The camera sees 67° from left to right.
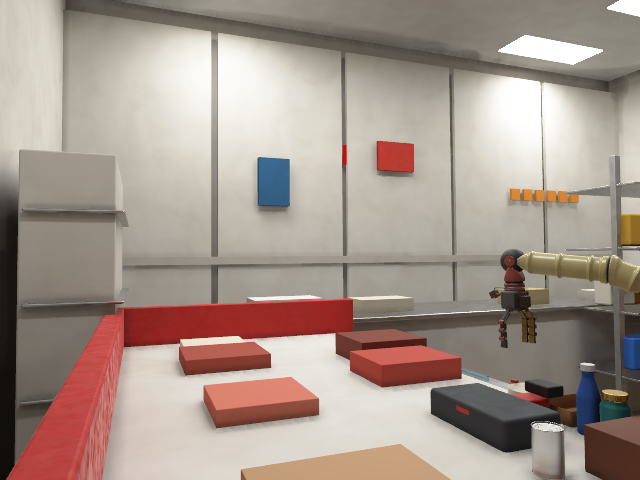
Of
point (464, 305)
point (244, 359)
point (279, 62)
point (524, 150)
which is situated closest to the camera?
point (244, 359)

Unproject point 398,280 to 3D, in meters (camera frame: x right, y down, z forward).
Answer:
(0.820, 0.423, 5.095)

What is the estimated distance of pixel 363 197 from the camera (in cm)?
498.8

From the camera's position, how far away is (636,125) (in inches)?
238.86

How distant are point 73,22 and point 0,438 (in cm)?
335.7

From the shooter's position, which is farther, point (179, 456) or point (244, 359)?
point (244, 359)

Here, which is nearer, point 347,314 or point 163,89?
point 347,314

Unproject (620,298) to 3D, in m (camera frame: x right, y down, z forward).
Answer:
(2.353, 0.458, 3.818)

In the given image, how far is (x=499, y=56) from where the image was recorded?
5.604m

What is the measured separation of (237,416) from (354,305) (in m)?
2.490

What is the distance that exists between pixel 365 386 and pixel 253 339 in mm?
1157

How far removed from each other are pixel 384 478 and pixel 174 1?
4.545 m

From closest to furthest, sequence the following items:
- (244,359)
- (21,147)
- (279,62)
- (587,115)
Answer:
(244,359) < (21,147) < (279,62) < (587,115)

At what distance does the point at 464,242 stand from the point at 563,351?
164.1 centimetres

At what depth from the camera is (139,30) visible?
4.284m

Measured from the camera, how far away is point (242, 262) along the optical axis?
4509mm

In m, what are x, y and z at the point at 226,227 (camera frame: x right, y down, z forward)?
(-0.861, -0.115, 4.489)

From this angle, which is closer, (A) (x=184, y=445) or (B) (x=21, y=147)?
(A) (x=184, y=445)

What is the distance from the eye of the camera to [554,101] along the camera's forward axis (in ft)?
19.467

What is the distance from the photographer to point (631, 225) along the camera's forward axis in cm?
377.7

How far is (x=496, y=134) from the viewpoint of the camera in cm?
560.9

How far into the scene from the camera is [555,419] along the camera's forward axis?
120.4cm

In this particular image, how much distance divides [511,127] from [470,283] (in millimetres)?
1903
